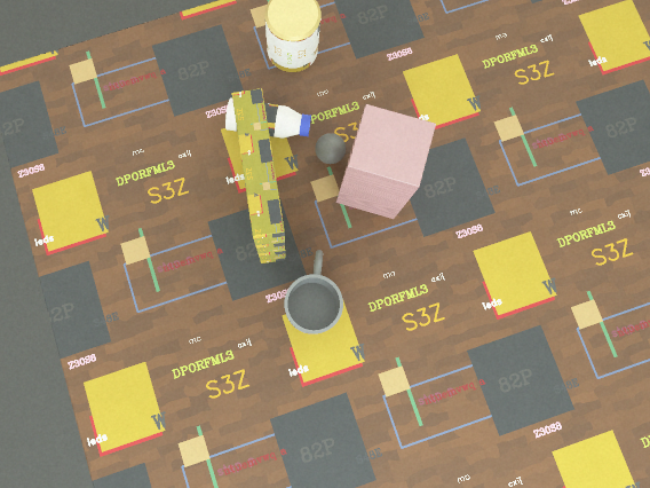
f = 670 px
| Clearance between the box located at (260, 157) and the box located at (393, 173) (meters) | 0.082 |
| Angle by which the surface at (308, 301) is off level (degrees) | 0 |
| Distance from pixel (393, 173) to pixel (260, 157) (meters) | 0.152 |
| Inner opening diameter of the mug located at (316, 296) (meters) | 0.066 |
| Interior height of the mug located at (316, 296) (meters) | 0.057 |
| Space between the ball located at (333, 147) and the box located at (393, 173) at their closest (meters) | 0.007 |
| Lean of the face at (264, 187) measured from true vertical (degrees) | 90 |
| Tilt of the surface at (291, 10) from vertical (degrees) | 90 |
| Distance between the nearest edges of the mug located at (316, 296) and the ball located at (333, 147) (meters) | 0.124 |
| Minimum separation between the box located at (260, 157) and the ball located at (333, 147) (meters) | 0.064 |
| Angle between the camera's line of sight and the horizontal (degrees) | 81 |
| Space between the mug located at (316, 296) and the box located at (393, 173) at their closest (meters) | 0.076 |
